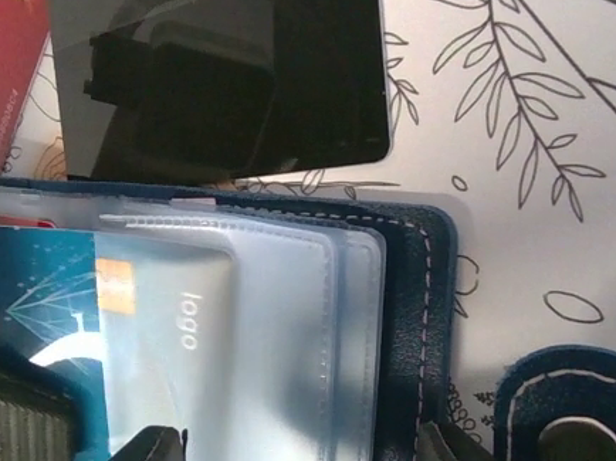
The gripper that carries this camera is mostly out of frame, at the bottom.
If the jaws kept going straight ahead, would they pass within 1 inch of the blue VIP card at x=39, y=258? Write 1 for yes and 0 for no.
0

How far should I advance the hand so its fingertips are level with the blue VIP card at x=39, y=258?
1.4 inches

